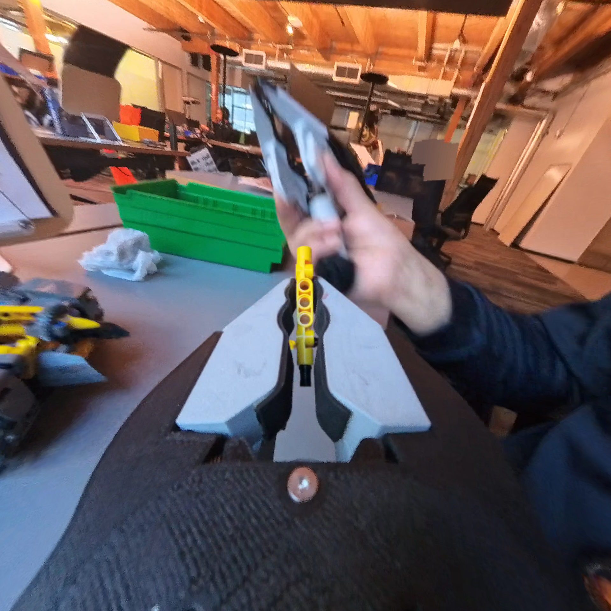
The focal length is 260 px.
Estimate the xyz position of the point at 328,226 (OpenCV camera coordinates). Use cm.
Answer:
(2.0, -6.8, 21.9)

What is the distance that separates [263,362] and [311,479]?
3.7cm

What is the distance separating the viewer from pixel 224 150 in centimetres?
342.0

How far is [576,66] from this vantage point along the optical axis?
424.4 cm

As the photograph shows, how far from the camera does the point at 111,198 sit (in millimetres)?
2908

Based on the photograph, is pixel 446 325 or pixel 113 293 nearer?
pixel 446 325

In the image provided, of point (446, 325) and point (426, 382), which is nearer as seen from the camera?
point (426, 382)

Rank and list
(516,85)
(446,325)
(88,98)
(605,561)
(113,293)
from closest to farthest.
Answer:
(605,561) < (446,325) < (113,293) < (88,98) < (516,85)

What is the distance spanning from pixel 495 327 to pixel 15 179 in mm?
571

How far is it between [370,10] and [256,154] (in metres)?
3.575

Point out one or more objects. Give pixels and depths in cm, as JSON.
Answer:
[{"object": "yellow beam", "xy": [304, 304], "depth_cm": 12.2}, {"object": "grey table", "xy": [185, 304], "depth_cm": 35.2}, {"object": "crumpled white wad", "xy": [122, 255], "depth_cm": 37.7}, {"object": "dark sleeve", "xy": [512, 347], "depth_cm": 25.3}, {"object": "green bin", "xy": [205, 221], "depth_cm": 43.6}]

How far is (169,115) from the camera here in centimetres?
486.6

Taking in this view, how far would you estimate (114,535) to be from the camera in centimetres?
4.3

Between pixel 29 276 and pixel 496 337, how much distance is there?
56.4cm

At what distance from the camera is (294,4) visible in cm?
450.0

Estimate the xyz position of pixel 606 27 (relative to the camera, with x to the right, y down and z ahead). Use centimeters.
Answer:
(385.1, -355.8, 327.7)

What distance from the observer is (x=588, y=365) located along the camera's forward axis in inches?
9.78

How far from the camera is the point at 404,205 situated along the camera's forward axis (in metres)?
1.248
